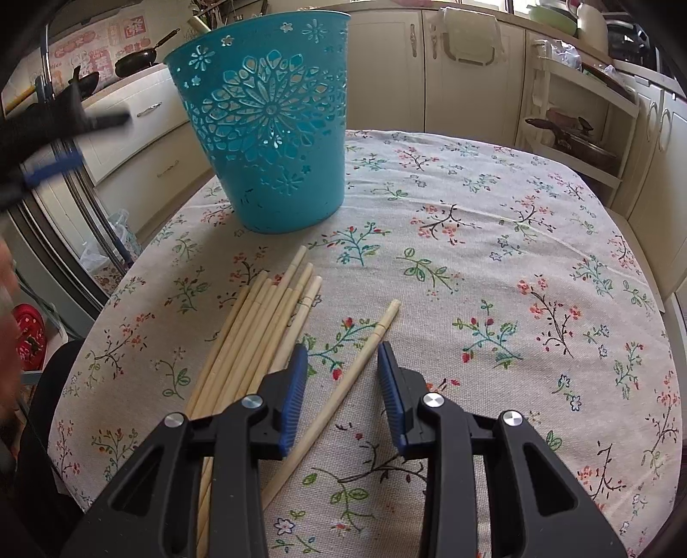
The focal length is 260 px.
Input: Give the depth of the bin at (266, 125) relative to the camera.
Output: roughly 129 millimeters
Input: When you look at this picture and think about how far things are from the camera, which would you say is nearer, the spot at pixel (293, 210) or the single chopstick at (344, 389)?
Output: the single chopstick at (344, 389)
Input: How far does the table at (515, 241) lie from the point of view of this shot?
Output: roughly 170 millimeters
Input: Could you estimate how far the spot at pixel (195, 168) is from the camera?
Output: roughly 1165 millimeters
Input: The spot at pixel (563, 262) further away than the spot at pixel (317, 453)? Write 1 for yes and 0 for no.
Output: 1
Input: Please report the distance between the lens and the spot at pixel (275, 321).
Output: roughly 147 millimeters
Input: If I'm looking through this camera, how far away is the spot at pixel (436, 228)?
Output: roughly 188 millimeters
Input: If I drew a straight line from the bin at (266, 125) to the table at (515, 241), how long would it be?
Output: roughly 192 millimeters
